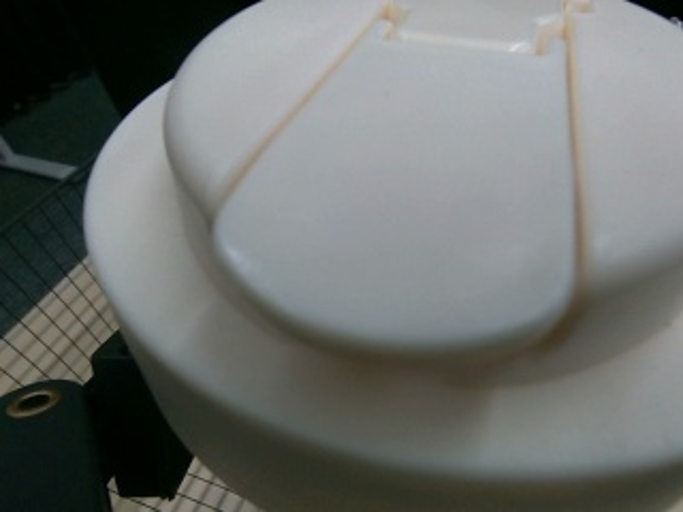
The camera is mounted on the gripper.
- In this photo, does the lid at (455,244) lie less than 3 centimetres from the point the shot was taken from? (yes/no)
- No.
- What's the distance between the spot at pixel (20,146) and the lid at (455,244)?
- Approximately 2454 millimetres.
